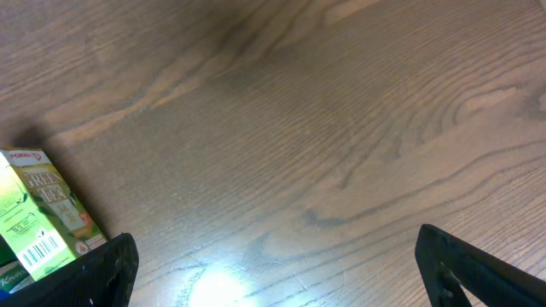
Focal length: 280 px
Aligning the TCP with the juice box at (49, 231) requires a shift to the left.
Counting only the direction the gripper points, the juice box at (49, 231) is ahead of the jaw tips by 113 millimeters.
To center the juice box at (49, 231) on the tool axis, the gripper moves 190 millimeters to the left and 89 millimeters down.
